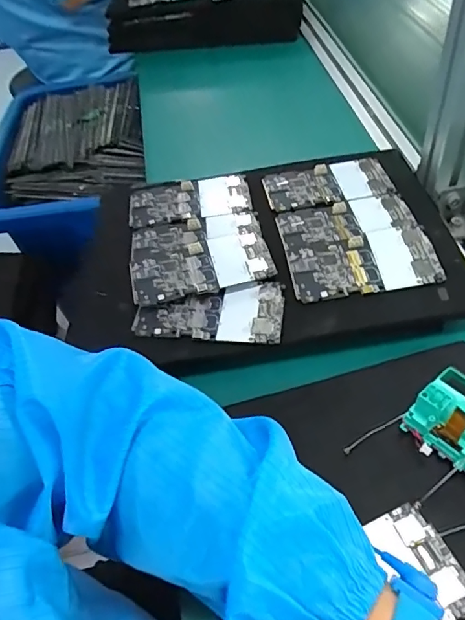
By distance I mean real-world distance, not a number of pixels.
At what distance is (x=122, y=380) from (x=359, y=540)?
0.163m

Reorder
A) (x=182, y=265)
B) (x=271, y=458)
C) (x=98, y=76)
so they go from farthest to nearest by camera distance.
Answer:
1. (x=98, y=76)
2. (x=182, y=265)
3. (x=271, y=458)

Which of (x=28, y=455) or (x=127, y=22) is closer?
(x=28, y=455)

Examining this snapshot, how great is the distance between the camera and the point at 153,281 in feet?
1.504

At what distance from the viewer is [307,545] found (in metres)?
0.250

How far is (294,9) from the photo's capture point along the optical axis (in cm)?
84.5

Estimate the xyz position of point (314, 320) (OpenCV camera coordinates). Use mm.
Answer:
(71, 9, 426)

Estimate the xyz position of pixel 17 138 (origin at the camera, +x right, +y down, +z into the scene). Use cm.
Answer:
(-39.6, -31.6, 91.1)

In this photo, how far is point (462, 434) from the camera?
0.332 m

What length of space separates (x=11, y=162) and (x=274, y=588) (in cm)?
87.1

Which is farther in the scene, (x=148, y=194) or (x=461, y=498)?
(x=148, y=194)

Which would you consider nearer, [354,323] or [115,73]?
[354,323]

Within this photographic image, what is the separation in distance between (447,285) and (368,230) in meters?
0.092

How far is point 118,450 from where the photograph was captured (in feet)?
0.921

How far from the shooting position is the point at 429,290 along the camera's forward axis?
43.2cm

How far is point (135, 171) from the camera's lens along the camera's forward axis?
82.7 centimetres

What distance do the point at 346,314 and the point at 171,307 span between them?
0.154 metres

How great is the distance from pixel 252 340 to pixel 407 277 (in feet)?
0.495

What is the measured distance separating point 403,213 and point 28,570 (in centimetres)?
43.3

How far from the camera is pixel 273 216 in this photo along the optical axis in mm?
508

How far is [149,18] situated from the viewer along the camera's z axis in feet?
2.731

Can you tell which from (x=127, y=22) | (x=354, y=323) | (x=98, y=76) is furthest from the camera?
(x=98, y=76)

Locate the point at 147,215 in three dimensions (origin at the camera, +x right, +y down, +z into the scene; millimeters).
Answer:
(-91, -102, 531)
